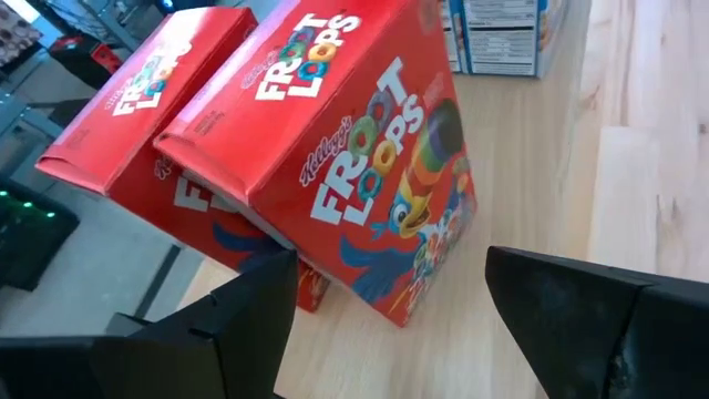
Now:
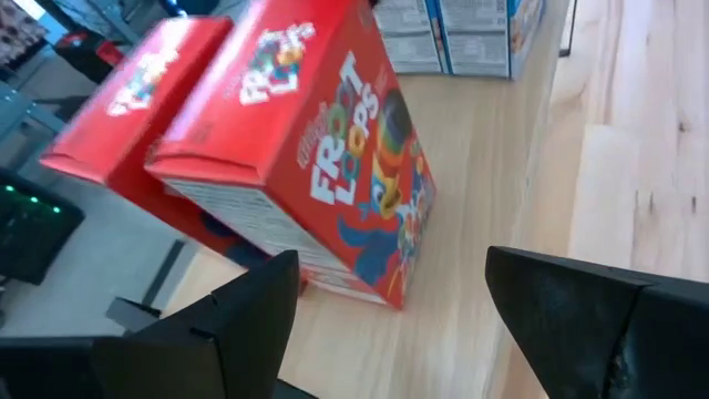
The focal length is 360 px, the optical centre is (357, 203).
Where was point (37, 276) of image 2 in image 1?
[29, 282]
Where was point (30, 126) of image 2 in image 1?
[24, 131]
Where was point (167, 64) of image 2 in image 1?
[179, 58]
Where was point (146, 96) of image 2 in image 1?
[154, 94]
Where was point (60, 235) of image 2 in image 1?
[54, 240]
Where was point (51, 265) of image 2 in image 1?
[45, 271]
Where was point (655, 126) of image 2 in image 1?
[674, 128]
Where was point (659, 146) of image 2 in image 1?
[680, 149]
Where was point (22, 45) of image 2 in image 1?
[16, 49]
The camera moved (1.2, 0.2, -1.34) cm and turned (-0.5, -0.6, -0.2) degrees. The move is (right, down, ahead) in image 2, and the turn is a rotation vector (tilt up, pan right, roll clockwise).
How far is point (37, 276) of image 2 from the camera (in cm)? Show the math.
Same point in image 1: (29, 282)
Lens distortion: small
Without the rotation = (29, 282) rotated by (0.5, 0.6, 0.2) degrees = (36, 277)
Disparity in x = 36 - 37 = -1 px, too small to triangulate
Estimated depth ≈ 195.2 cm
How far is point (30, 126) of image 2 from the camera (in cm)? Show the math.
Same point in image 1: (24, 131)
Lens distortion: small
Without the rotation = (24, 131) rotated by (0.5, 0.6, 0.2) degrees = (31, 127)
Disparity in x = 31 - 30 = 1 px, too small to triangulate
Estimated depth ≈ 226.7 cm
